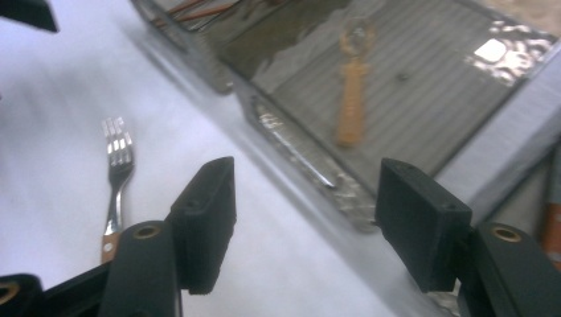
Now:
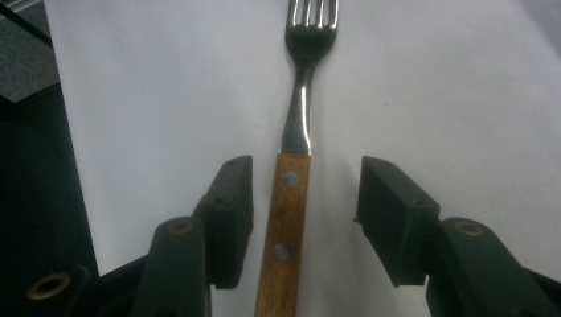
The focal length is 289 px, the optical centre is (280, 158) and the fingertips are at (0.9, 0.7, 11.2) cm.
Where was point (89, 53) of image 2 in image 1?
out of view
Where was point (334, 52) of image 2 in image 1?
[134, 174]
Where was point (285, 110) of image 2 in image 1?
[107, 210]
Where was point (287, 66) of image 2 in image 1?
[110, 188]
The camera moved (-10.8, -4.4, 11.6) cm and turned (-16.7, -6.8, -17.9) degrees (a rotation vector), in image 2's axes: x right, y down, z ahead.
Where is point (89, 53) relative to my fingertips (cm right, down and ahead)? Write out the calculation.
Same point in image 1: out of view, so can't triangulate
Depth by eye ≈ 14.7 cm
Right of the camera = (x - centre x) × depth / focal length = (89 - 280) × 14.7 / 289 = -9.7 cm
Down from the camera = (y - centre y) × depth / focal length = (53 - 158) × 14.7 / 289 = -5.3 cm
Offset = (right, down, depth) - fingertips = (-9.7, -5.3, 14.7) - (0.9, 0.7, 11.2) = (-10.6, -6.0, 3.5) cm
Is that point where the fingertips would close? no
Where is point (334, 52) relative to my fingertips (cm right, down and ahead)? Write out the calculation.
Same point in image 1: (134, 174)
Lens distortion: small
With the camera's turn undone = (134, 174) rotated by (16.7, 6.8, 17.9) degrees = (184, 50)
Parallax in x = 184 - 334 = -150 px
Pixels from centre = 184 - 280 = -96 px
Depth = (focal length × move right - pixels from centre × move ahead) / parallax = (289 × (-10.8) - (-96) × 11.6) / (-150) = (-3121.2 - (-1113.6)) / (-150) = -2007.6 / (-150) = 13.4 cm
Right of the camera = (x - centre x) × depth / focal length = (334 - 280) × 13.4 / 289 = 2.5 cm
Down from the camera = (y - centre y) × depth / focal length = (52 - 158) × 13.4 / 289 = -4.9 cm
Offset = (right, down, depth) - fingertips = (2.5, -4.9, 13.4) - (0.9, 0.7, 11.2) = (1.6, -5.6, 2.2) cm
Is that point where the fingertips would close? no
